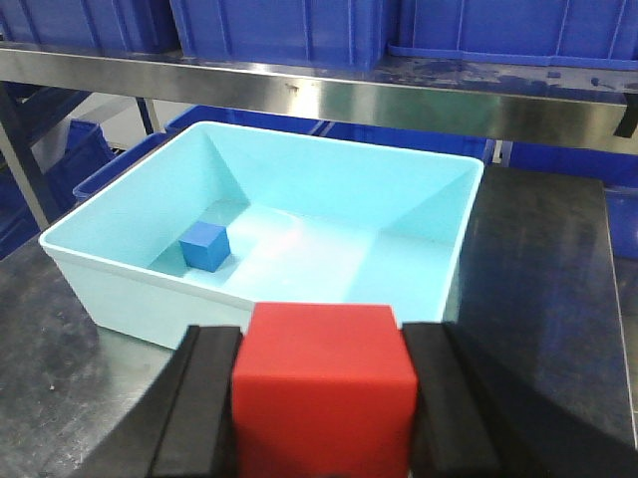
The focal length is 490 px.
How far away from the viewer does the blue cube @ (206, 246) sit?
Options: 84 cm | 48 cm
48 cm
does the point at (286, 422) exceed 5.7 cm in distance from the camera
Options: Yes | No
Yes
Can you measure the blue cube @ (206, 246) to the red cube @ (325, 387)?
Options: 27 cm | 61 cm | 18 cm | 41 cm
41 cm
